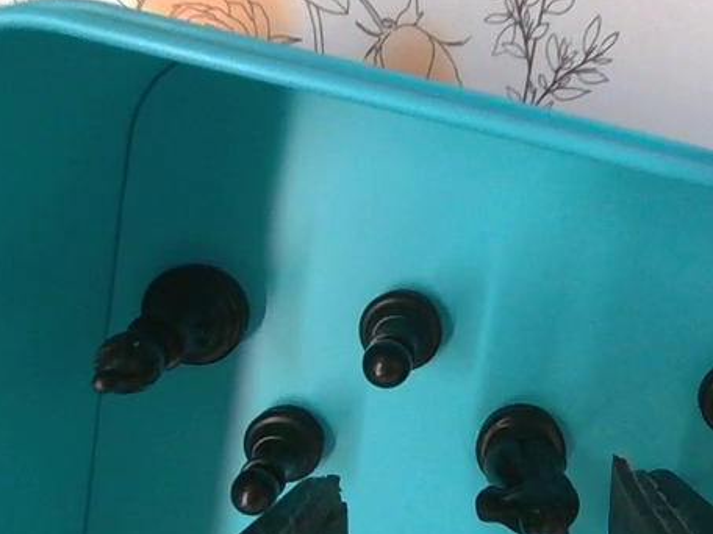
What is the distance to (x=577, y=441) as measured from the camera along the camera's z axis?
12.9 centimetres

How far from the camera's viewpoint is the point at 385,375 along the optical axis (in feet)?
0.362

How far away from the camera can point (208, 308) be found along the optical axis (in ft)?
0.420

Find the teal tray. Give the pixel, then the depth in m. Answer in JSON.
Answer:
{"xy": [2, 206], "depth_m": 0.104}

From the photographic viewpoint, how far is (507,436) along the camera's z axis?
0.125m

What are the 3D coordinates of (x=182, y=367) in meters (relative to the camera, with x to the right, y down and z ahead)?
(-0.034, 0.020, 0.143)

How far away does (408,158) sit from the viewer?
12.4 cm

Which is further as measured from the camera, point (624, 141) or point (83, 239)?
point (83, 239)

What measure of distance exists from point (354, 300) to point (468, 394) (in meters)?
0.029

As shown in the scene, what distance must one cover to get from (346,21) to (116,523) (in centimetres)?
11.6

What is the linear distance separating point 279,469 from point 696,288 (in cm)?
8.5

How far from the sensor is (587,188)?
0.386 ft

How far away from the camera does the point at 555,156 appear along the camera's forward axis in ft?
0.386

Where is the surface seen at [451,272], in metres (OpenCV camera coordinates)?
(0.018, 0.001, 0.127)

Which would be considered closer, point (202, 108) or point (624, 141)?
point (624, 141)

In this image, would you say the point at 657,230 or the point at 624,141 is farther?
the point at 657,230

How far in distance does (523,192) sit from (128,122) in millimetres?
73

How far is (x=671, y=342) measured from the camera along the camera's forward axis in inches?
4.74
